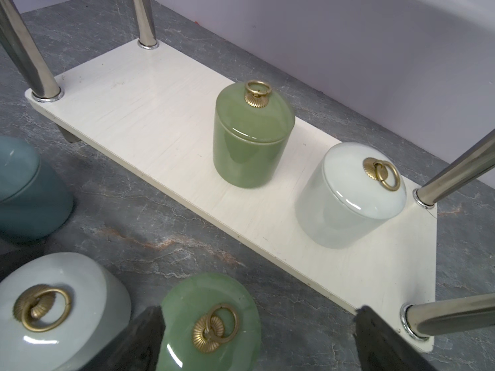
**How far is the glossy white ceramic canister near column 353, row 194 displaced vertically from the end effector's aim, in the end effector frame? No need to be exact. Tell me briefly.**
A correction of 1 cm up.

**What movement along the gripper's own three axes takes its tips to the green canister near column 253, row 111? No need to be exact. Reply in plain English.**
0 cm left, 6 cm up and 14 cm forward to reach the green canister near column 253, row 111.

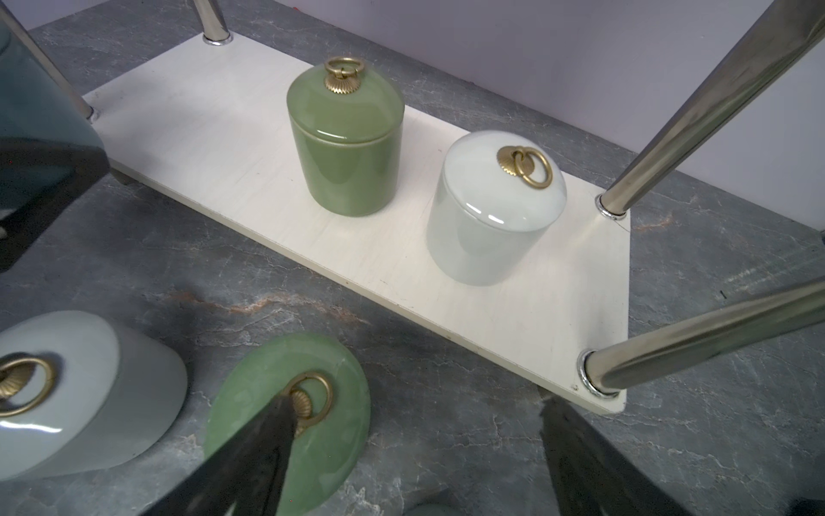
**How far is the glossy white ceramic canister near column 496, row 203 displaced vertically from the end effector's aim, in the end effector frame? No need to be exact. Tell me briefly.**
A correction of 4 cm up.

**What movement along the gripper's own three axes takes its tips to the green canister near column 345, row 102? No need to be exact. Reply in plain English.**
4 cm left, 8 cm up and 13 cm forward to reach the green canister near column 345, row 102.

